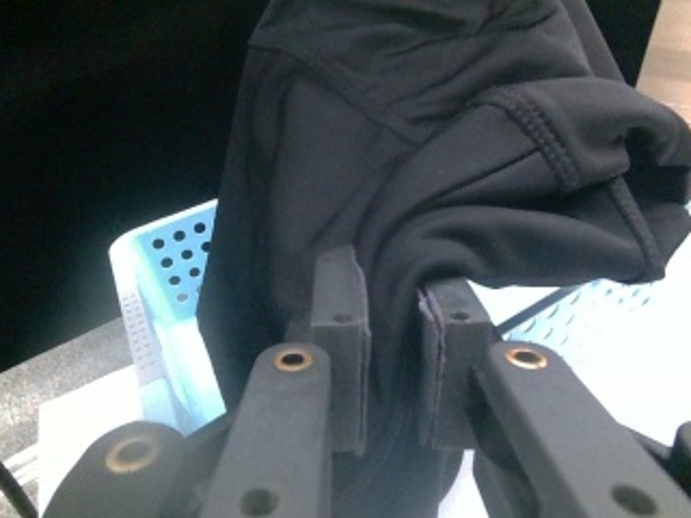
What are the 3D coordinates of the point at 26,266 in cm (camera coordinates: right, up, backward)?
(-74.7, -1.8, -108.2)

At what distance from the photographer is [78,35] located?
0.866 m

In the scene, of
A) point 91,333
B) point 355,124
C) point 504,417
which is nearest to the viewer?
point 504,417

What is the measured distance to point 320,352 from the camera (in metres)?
0.074

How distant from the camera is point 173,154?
3.528 feet

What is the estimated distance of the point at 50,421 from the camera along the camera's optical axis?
30.3 centimetres

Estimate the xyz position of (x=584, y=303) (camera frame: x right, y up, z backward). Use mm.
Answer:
(124, -23, -244)

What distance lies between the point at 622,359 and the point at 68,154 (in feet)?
3.484

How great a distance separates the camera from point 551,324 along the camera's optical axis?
0.768ft

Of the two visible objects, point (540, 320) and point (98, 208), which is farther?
point (98, 208)

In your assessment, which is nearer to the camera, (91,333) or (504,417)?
(504,417)

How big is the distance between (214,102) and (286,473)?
3.624ft

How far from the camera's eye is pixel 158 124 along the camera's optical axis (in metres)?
1.022

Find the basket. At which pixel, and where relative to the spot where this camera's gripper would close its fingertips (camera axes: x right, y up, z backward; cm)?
(167, 268), offset (-13.6, -0.1, -22.5)

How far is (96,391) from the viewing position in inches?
12.54

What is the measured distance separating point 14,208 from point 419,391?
45.91 inches

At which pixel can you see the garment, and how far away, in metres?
(443, 139), 0.113 metres

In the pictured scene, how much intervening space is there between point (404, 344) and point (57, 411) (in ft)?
1.011

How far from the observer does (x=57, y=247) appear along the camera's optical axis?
3.566 ft
